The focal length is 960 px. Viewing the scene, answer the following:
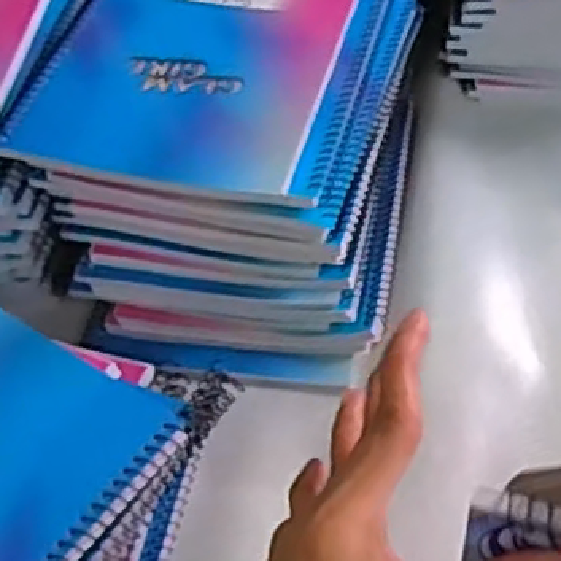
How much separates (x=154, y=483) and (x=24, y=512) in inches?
2.03

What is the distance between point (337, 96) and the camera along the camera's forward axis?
0.495 metres

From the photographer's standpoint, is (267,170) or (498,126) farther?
(498,126)

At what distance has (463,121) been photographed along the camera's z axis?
63.1cm

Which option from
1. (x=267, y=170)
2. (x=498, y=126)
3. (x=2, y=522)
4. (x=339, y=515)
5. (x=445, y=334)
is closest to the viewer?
(x=339, y=515)

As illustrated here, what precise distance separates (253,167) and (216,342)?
0.374 ft

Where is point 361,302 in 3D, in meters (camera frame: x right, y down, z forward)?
(0.044, 0.012, 0.514)

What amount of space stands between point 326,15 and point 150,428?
0.253 metres

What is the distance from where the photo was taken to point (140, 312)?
539mm

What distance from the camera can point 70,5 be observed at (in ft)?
1.820

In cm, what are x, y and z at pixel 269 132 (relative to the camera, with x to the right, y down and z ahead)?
(-0.5, -7.4, 48.1)

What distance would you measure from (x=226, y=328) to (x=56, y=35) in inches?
7.27

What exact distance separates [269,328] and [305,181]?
0.105m

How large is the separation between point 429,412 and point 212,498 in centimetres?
11.9

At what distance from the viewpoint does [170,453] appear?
405 millimetres

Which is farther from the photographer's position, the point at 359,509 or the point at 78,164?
the point at 78,164

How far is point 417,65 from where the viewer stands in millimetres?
656

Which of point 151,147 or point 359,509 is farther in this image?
point 151,147

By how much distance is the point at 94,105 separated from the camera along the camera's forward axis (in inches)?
19.53

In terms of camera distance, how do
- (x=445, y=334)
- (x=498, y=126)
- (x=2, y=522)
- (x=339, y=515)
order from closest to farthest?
(x=339, y=515)
(x=2, y=522)
(x=445, y=334)
(x=498, y=126)

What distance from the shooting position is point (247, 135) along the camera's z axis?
48.1cm

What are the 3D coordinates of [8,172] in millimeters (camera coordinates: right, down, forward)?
(-136, -54, 495)

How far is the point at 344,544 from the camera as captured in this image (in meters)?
0.300
